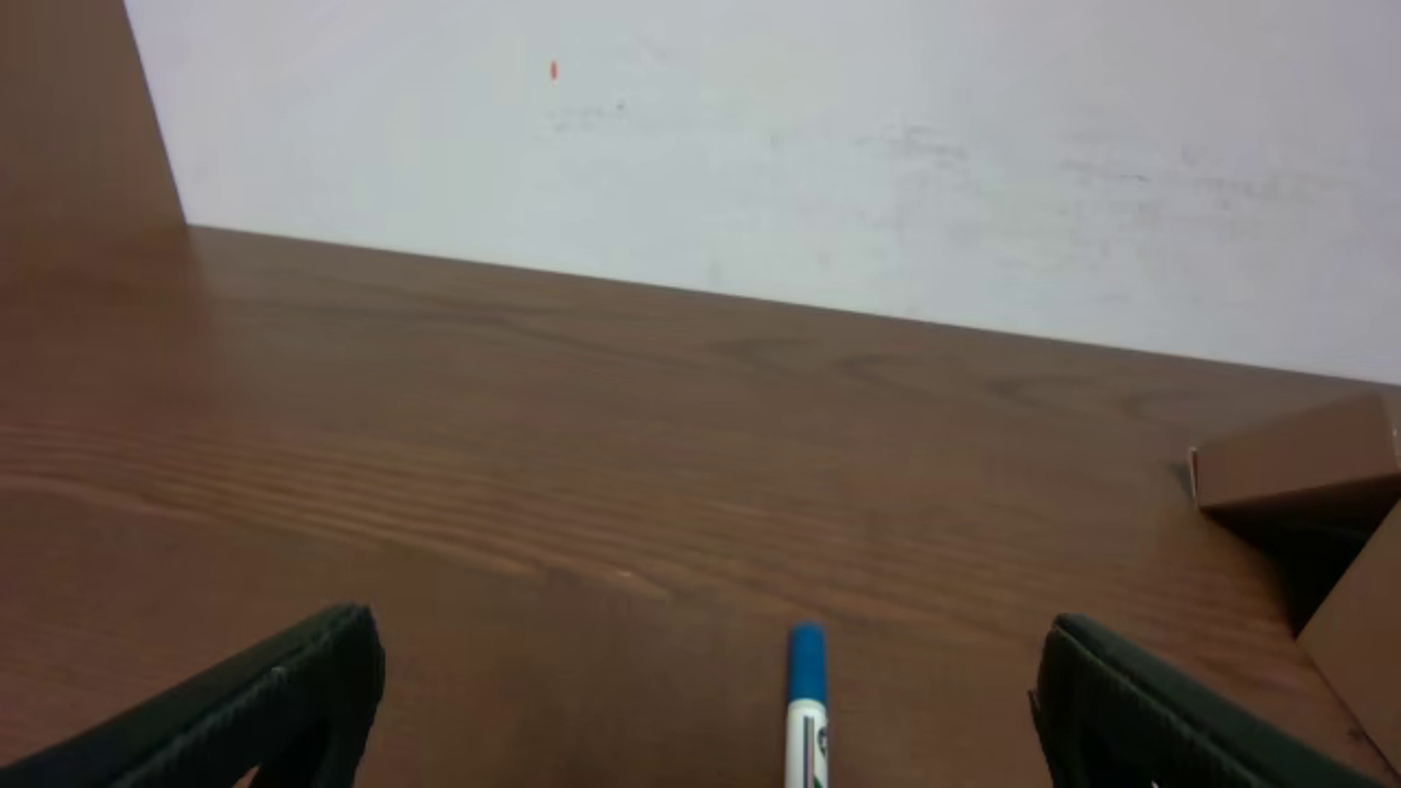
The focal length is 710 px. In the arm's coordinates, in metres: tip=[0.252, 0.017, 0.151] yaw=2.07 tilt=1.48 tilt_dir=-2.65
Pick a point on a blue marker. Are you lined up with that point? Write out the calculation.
Blue marker: at (811, 708)
Going straight down, the gripper lands: below the image
Gap right in the image ~ 0.053 m
Gap up in the image ~ 0.100 m
Image right, in the arm's axes = (cos(yaw), sin(yaw)) = (cos(2.07), sin(2.07)) = (-0.479, 0.878)
Image up, in the arm's axes = (-sin(yaw), cos(yaw)) = (-0.878, -0.479)
Move = gap right * image right + gap up * image up = 0.053 * (-0.479, 0.878) + 0.100 * (-0.878, -0.479) = (-0.113, -0.001) m
Goal = tip + move = (0.252, 0.017) + (-0.113, -0.001) = (0.139, 0.016) m
Distance to move = sqrt((-0.113)**2 + (-0.001)**2) = 0.113 m
Lined up (within 0.02 m)? 0.113 >= 0.02, so no
